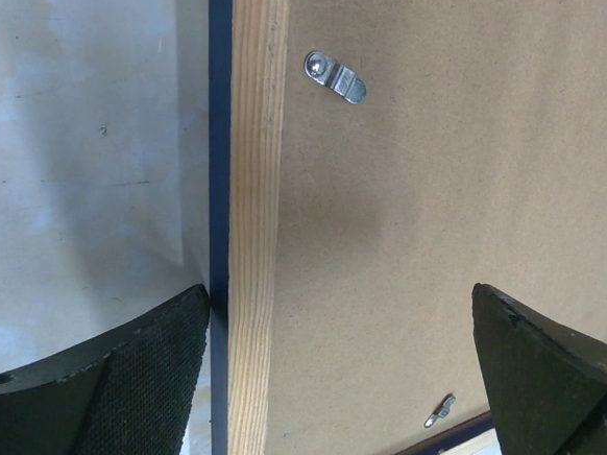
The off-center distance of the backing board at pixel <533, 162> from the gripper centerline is 90mm right.
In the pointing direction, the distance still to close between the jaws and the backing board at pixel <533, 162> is 81mm.
